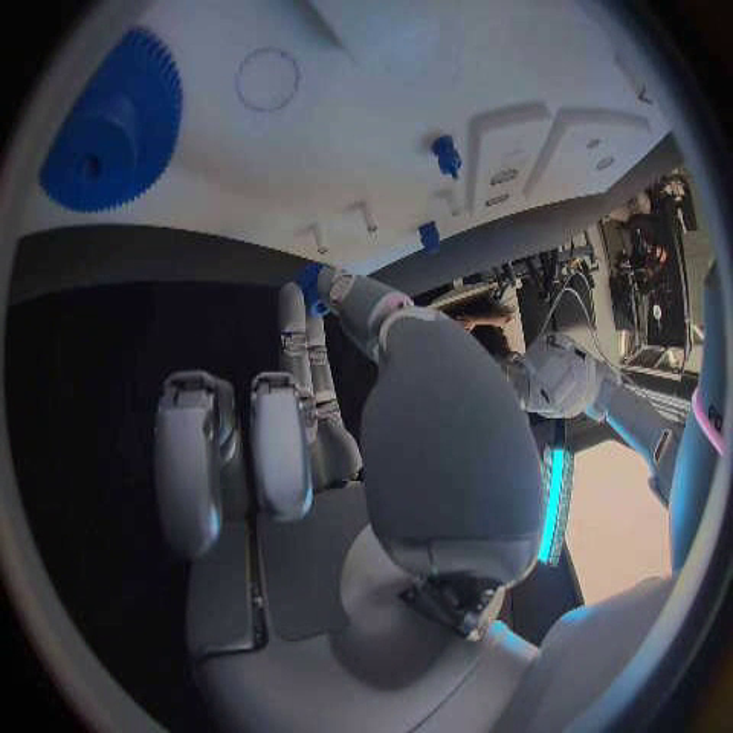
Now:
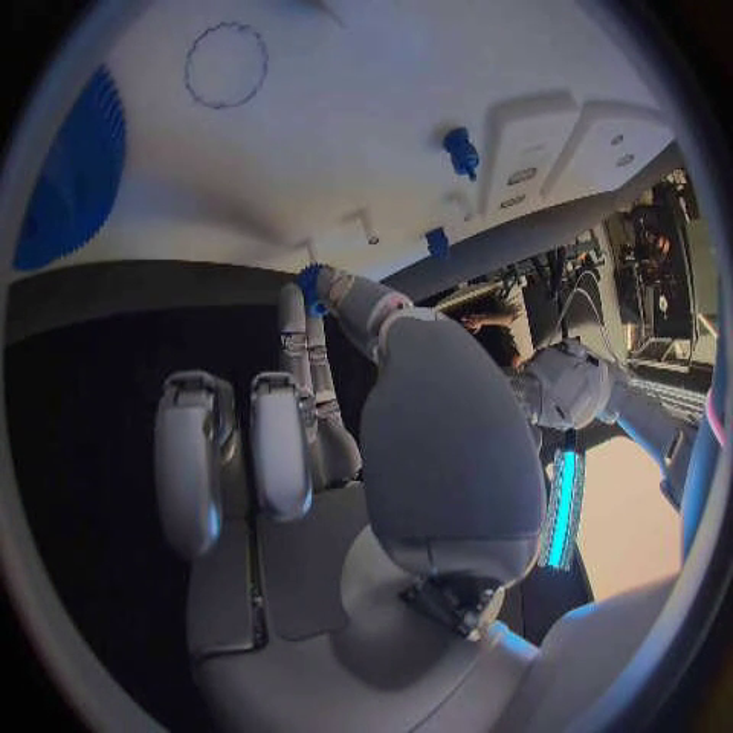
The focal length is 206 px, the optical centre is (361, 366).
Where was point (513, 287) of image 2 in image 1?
[507, 288]
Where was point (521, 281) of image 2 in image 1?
[515, 283]
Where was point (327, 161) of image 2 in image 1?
[337, 159]
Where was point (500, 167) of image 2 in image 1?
[482, 168]
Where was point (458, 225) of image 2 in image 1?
[448, 220]
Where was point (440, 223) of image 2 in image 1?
[432, 218]
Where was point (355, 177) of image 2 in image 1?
[358, 174]
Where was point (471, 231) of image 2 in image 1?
[459, 227]
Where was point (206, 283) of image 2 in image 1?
[222, 258]
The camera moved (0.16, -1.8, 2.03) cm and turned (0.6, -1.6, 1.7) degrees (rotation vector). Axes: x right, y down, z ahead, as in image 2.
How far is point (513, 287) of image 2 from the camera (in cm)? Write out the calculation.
Same point in image 1: (507, 288)
Lens distortion: too large to triangulate
Depth by eye ~ 105.6 cm
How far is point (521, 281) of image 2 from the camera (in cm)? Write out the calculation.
Same point in image 1: (515, 283)
Lens distortion: too large to triangulate
Depth by eye ~ 100.1 cm
